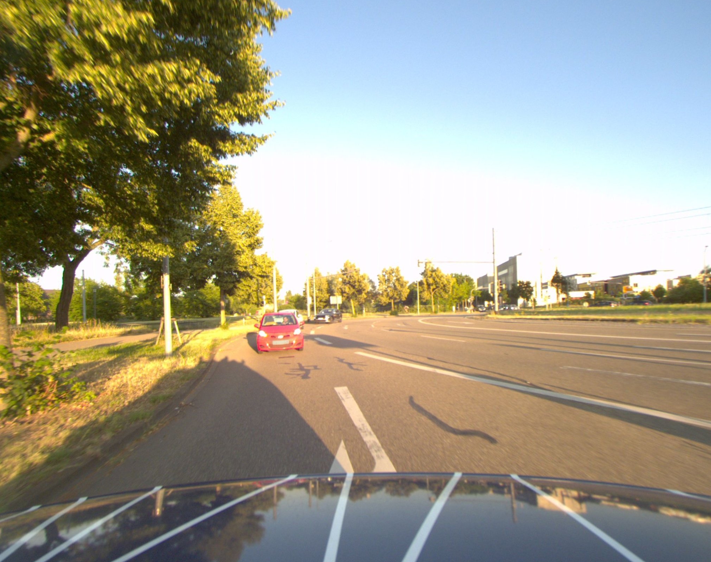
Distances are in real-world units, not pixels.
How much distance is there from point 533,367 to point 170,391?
320 inches

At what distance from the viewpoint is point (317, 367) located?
8.69m

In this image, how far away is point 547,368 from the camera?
7.32 m

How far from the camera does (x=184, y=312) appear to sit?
2566 inches

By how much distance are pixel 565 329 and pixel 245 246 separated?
18.6m

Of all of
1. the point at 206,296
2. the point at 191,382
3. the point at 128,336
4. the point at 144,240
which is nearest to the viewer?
the point at 191,382

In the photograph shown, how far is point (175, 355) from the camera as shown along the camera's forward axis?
1130cm

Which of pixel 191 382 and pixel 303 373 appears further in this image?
pixel 303 373

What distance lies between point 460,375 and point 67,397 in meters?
7.57

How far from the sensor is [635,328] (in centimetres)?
1407

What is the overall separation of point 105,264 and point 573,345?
94.3ft

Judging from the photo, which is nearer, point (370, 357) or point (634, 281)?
point (370, 357)

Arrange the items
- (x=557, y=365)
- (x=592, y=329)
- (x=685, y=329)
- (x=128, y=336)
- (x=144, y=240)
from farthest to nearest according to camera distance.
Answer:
(x=128, y=336) > (x=592, y=329) > (x=685, y=329) > (x=144, y=240) > (x=557, y=365)

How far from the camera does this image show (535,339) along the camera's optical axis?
12.3 m

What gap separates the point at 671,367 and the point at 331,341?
37.4 feet

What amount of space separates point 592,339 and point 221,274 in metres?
20.5

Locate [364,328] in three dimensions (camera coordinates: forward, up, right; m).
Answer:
(23.18, -3.50, 0.59)

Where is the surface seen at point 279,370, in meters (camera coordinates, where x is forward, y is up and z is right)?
(8.52, -2.47, -2.09)

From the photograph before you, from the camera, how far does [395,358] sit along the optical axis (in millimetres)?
9686

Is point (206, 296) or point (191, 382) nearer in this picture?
point (191, 382)

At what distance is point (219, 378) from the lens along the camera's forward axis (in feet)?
25.4

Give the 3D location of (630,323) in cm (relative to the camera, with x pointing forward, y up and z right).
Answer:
(1590, -214, 1355)

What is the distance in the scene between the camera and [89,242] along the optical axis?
27.8 ft
